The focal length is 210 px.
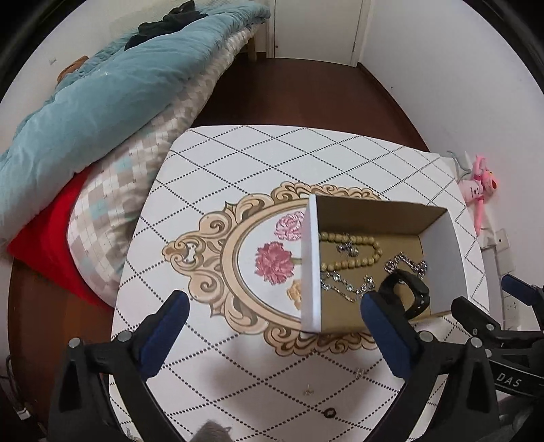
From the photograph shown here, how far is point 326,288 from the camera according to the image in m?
0.214

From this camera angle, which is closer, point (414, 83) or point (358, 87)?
point (414, 83)

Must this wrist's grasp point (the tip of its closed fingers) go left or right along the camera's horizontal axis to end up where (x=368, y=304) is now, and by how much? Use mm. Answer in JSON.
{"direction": "right", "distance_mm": 48}

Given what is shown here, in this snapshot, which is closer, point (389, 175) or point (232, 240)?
point (232, 240)

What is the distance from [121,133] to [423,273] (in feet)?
1.676

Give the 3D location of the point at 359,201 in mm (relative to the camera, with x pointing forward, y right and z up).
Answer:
(187, 82, 29)

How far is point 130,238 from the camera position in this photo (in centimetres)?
27.2

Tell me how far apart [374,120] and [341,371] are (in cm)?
136.6

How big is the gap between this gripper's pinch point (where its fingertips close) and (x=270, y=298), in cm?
8.8

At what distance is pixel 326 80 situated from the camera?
131.8cm

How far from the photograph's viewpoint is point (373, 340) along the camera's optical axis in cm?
18.9

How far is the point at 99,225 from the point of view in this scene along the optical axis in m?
0.227

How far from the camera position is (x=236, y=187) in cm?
27.1

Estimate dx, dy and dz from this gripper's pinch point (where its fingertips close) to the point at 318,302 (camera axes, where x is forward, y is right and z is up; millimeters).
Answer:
(11, 33, -16)

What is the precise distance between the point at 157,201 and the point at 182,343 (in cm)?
19.0

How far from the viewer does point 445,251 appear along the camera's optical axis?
186 mm

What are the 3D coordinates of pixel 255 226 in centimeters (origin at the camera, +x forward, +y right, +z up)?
(24.6, -2.2, 0.5)

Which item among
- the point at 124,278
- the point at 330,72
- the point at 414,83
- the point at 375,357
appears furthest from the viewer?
the point at 330,72

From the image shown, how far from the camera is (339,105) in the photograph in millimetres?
1128

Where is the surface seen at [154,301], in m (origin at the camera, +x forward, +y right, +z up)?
(0.203, -0.137, -0.080)

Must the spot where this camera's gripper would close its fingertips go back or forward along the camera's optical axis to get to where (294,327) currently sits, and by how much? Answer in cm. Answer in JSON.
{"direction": "forward", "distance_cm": 6.7}

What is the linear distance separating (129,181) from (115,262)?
5.20 inches

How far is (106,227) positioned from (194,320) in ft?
0.636

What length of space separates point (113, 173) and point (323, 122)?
1069 millimetres

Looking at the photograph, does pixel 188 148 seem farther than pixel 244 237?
Yes

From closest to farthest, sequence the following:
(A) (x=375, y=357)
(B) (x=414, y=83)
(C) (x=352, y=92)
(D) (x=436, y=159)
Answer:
1. (A) (x=375, y=357)
2. (D) (x=436, y=159)
3. (B) (x=414, y=83)
4. (C) (x=352, y=92)

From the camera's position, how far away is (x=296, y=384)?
6.70 inches
